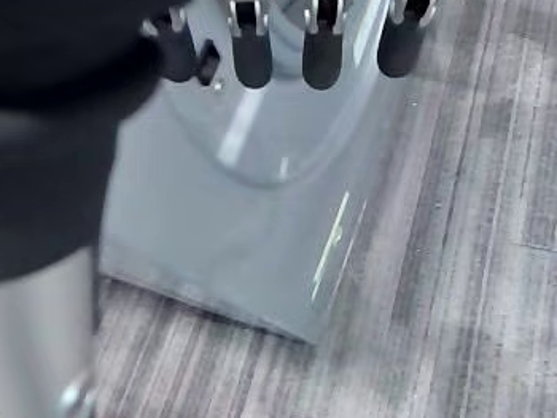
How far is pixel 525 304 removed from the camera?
0.49m

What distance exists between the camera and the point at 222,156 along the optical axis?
0.930ft

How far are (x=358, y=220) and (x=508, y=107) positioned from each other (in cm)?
22.0

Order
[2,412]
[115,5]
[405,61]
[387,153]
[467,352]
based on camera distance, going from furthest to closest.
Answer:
[387,153], [467,352], [405,61], [2,412], [115,5]

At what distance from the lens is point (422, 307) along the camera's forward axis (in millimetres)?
515

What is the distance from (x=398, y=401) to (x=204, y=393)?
0.21 metres

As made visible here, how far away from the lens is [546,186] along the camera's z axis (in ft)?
1.70

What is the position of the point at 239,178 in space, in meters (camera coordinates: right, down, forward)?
(-0.023, -0.019, 0.306)

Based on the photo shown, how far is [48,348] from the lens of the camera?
8.3cm

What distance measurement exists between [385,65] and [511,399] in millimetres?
416

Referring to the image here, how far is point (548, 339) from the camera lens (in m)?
0.47

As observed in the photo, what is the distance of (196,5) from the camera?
216mm

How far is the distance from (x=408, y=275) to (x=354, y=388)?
5.07 inches

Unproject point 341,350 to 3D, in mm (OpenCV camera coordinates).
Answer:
(67, 149, 530)

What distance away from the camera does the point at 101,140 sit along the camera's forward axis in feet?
0.22

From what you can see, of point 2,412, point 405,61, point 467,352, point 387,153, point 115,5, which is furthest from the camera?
point 387,153

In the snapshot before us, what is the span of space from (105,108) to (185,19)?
0.12m

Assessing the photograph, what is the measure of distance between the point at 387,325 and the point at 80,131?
497mm

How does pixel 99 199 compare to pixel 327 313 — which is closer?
pixel 99 199

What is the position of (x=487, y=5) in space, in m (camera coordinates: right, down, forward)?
(0.268, -0.262, 0.610)

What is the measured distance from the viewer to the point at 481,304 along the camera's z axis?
499 mm

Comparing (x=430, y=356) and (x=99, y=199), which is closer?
(x=99, y=199)

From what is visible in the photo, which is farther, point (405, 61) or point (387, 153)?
point (387, 153)
